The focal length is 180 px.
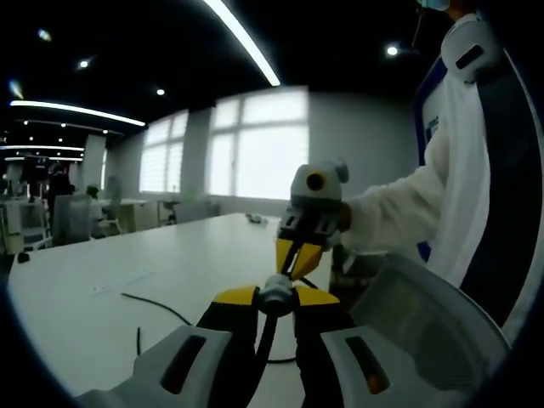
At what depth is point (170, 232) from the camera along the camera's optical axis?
3.474 feet

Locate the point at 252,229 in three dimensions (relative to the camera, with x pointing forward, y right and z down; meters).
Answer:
(1.359, -0.172, 0.186)

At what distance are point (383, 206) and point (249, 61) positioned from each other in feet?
9.391

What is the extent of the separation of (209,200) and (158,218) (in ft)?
3.872

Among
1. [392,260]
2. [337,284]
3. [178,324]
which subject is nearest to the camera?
[392,260]

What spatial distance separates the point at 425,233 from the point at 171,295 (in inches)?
25.53

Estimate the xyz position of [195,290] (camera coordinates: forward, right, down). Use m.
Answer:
(0.468, -0.242, 0.258)

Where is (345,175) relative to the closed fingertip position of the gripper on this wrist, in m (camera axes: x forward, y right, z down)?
(0.142, 0.104, -0.104)

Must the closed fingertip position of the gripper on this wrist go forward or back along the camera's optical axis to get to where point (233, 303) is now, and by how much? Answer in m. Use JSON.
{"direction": "back", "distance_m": 0.033}

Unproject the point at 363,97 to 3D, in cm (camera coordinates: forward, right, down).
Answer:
(209.8, 131.9, -160.9)

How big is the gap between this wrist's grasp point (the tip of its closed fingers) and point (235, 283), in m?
0.495

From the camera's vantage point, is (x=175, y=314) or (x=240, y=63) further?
(x=240, y=63)

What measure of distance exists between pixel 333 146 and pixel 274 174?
3.071 feet

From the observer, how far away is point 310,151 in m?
2.419

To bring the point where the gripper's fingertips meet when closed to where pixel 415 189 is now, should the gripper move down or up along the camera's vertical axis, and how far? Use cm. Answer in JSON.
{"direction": "up", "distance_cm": 8.9}

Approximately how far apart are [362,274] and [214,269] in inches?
44.38

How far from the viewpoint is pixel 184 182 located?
10.193 feet

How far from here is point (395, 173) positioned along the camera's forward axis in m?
2.056

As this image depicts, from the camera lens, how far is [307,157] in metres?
2.447

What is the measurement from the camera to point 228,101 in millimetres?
2754

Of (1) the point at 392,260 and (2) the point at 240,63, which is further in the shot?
(2) the point at 240,63

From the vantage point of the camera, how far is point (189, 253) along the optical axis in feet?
2.466

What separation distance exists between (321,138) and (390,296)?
8.053 ft

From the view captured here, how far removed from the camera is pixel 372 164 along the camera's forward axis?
7.085 ft

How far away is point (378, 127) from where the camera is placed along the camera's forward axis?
208.0 centimetres

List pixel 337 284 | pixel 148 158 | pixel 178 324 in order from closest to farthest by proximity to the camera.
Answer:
pixel 178 324
pixel 337 284
pixel 148 158

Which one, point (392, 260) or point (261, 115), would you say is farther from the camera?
point (261, 115)
